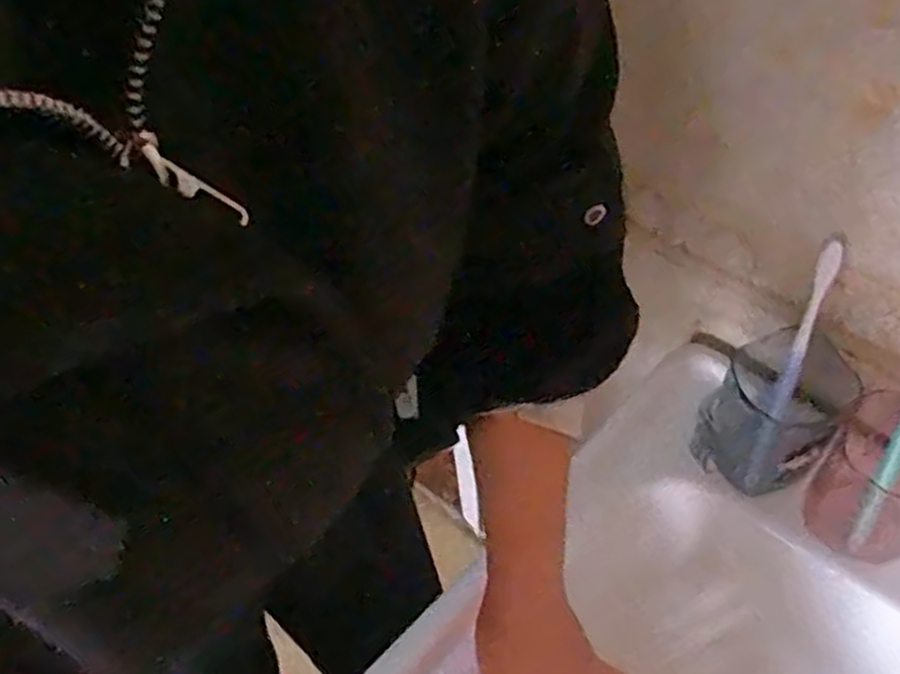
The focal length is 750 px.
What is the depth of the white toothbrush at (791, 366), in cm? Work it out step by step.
Edge pixels: (838, 236), (749, 493)
Actual size across the line of sight ≈ 19.0 cm
Size in pixels = sqrt((838 - 749)^2 + (493 - 236)^2) = 272 px
Distance from the camera = focal length * actual size / size in pixels = 750 * 19.0 / 272 = 52.4 cm
